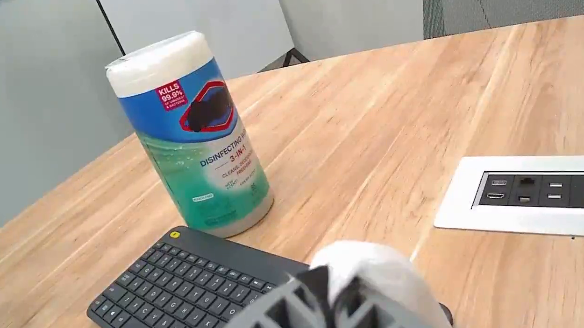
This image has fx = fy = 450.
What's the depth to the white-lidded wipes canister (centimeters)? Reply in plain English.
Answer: Somewhere near 42.4 cm.
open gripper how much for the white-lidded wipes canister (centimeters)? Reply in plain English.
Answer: 10.2 cm, roughly.
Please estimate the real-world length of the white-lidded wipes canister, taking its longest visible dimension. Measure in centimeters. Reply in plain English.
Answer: I'd put the white-lidded wipes canister at 21.5 cm.
